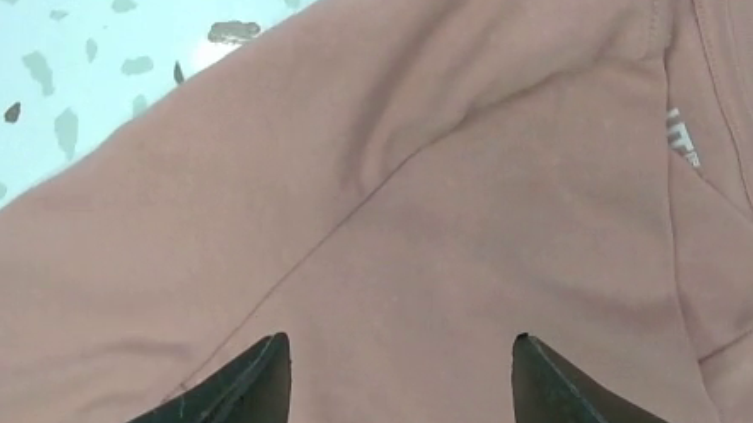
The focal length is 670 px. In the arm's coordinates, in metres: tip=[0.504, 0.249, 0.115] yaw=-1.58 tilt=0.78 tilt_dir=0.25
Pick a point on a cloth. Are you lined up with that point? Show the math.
Cloth: at (438, 168)
Going straight down, the gripper lands at: (468, 286)
Offset right in the image ≈ -0.011 m
Offset up in the image ≈ 0.042 m
Image right, in the arm's axes = (cos(yaw), sin(yaw)) = (cos(-1.58), sin(-1.58)) = (-0.009, -1.000)
Image up, in the arm's axes = (-sin(yaw), cos(yaw)) = (1.000, -0.009)
Move = offset right × image right + offset up × image up = -0.011 × (-0.009, -1.000) + 0.042 × (1.000, -0.009) = (0.042, 0.011) m
Goal = tip + move = (0.504, 0.249) + (0.042, 0.011) = (0.546, 0.260) m
Distance to move = √(0.042² + 0.011²) = 0.043 m
Lined up (within 0.02 m)? 0.043 ≥ 0.02, so no
